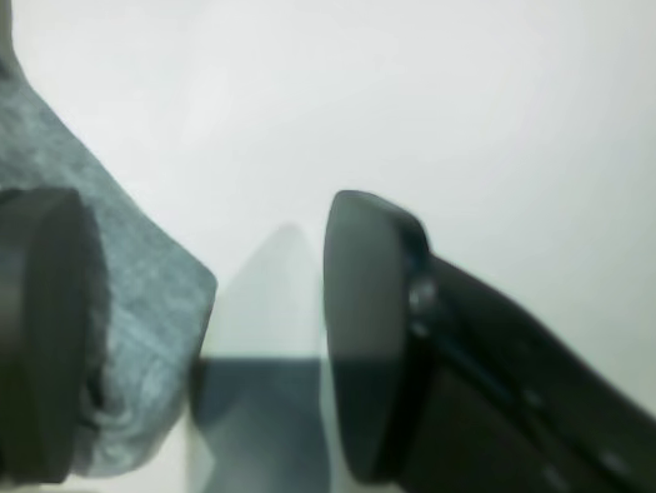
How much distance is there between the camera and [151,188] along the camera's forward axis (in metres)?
0.102

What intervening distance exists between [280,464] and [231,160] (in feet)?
0.158

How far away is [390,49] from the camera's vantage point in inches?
4.31

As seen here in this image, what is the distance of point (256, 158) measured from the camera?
0.105 meters

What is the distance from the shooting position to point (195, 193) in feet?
0.339

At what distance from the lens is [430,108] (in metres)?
0.111

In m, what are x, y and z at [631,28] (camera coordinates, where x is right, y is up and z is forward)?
(0.047, 0.034, 0.118)

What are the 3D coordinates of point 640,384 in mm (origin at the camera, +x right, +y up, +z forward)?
(50, -23, 118)

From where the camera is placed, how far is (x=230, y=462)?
105mm

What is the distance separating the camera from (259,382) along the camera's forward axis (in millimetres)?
106

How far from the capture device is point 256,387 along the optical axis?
10.5cm

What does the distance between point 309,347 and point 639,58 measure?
70mm

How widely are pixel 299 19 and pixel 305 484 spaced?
72 millimetres

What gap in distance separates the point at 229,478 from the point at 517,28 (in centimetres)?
8.4

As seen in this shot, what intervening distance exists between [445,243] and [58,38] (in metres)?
0.067

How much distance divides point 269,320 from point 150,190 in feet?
0.089

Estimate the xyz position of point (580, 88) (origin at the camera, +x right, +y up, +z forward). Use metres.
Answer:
(0.039, 0.025, 0.116)

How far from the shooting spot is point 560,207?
0.115 m
